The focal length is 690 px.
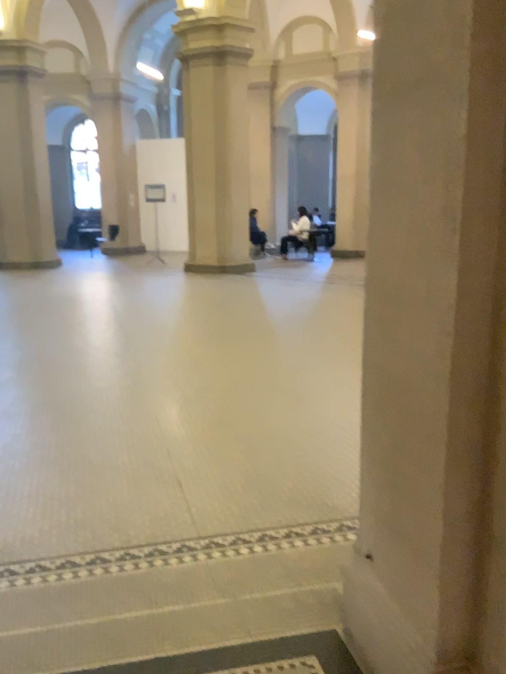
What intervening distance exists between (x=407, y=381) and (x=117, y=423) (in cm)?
310

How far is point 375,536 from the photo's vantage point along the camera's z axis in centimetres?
221

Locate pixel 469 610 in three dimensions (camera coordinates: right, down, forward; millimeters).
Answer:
(577, 730, 1845)

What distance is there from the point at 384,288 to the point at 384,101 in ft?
1.68

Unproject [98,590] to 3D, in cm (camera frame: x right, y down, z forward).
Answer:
(-61, 100, 269)

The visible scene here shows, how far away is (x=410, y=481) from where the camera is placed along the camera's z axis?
1947 millimetres

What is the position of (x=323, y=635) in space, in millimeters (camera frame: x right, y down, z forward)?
(249, 1051, 2410)

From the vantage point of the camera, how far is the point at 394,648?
2.01 meters

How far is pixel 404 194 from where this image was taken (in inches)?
73.5

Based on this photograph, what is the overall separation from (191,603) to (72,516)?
38.0 inches

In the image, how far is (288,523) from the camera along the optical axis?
128 inches

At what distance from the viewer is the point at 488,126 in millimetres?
1594

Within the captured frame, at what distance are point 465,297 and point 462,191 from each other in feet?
0.81

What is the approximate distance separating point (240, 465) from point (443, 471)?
2.28 meters

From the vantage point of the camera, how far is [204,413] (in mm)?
4850

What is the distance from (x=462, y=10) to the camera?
1.57 metres

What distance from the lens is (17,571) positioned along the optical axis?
2.81 meters

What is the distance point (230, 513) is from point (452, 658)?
1631mm
